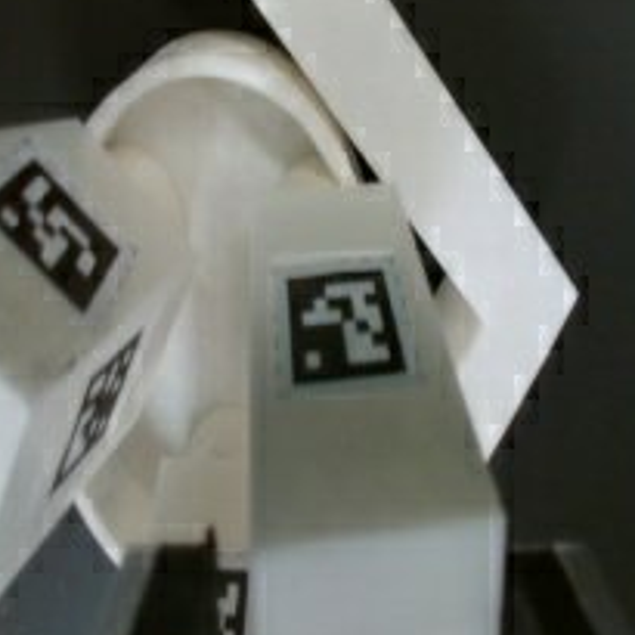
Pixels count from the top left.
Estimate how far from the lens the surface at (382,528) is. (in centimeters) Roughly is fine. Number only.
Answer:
7
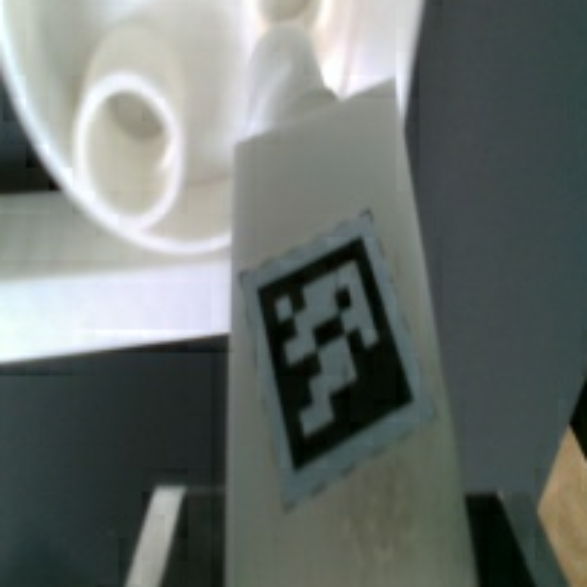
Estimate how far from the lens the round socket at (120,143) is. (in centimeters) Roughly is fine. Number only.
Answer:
15
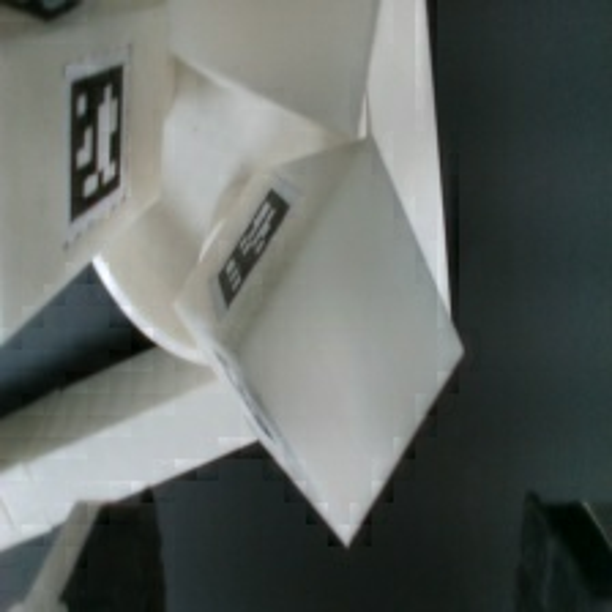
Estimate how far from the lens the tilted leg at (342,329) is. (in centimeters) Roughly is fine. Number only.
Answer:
8
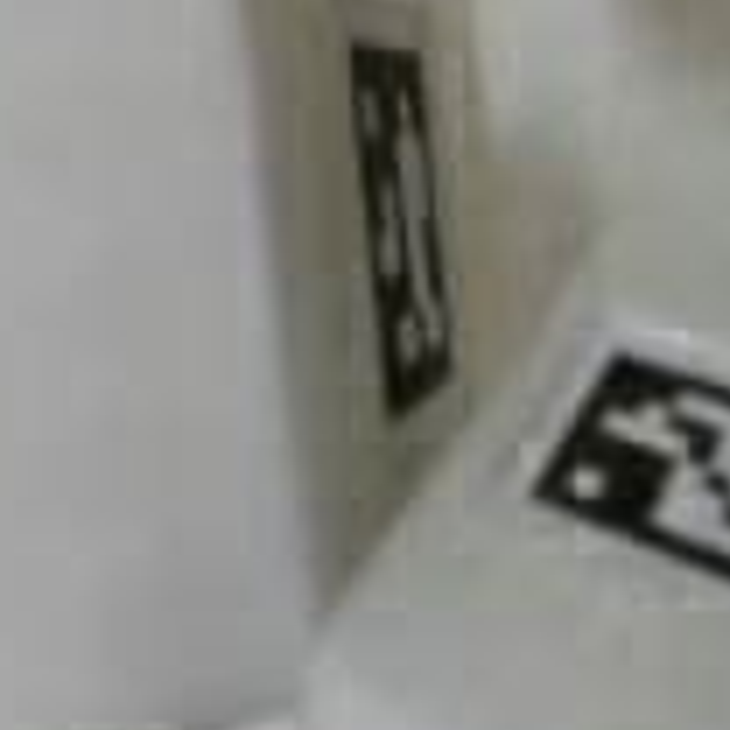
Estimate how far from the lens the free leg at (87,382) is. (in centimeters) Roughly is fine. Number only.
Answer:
8
